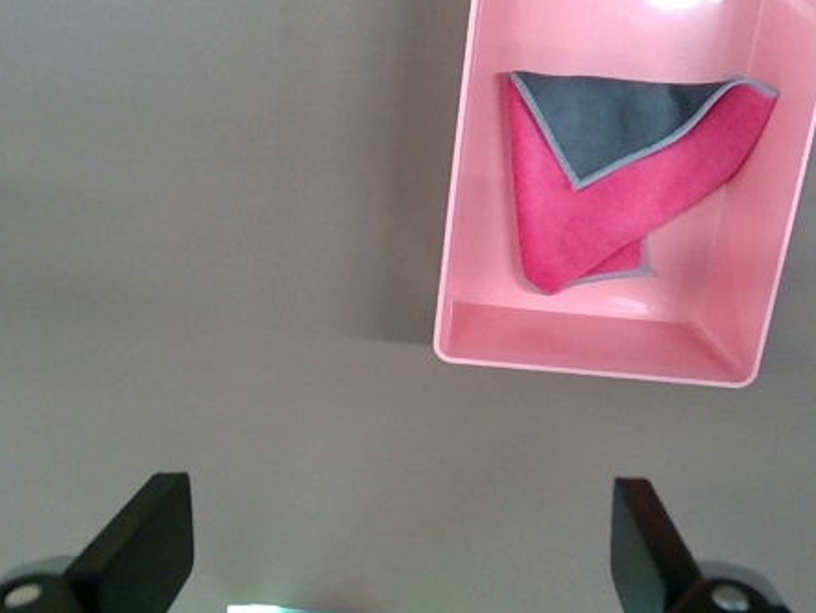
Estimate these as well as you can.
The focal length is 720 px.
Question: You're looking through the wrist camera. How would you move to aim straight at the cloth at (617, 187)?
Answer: 5.6 in to the right, 1.9 in up

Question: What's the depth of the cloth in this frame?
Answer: 22.6 in

